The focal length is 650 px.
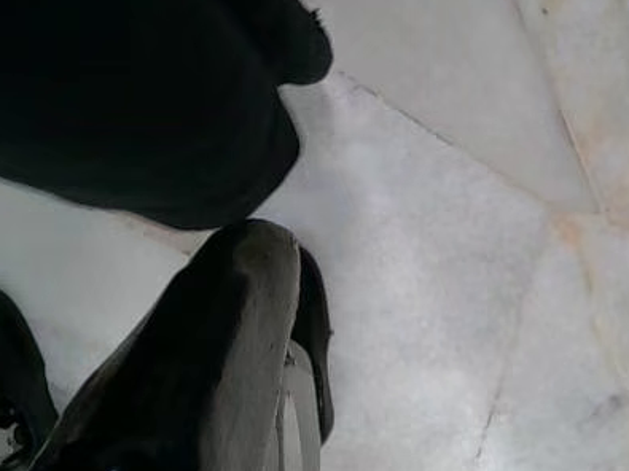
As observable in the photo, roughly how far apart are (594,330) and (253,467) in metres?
0.61

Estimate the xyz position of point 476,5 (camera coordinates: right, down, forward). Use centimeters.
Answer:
(15.5, -22.0, 59.0)

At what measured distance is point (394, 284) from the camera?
24.78 inches

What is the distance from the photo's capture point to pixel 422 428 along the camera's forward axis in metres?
0.63

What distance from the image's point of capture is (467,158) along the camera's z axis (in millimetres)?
619

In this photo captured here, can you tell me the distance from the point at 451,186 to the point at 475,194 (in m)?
0.02

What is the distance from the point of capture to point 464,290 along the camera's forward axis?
0.62 m

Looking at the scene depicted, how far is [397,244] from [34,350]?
1.155 feet

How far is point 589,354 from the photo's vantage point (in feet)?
2.03

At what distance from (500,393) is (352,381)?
0.14 m

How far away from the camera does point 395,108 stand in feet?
2.04

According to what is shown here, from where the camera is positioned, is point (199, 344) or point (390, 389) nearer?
point (199, 344)

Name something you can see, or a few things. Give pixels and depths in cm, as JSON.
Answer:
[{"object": "marble floor", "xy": [513, 123], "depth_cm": 59.9}]

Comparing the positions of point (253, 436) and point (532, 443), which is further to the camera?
point (532, 443)

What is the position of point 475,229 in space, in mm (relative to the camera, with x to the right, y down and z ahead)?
(155, -5, 610)

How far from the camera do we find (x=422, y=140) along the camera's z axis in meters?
0.63

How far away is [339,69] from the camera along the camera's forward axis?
640mm

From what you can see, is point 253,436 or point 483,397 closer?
point 253,436
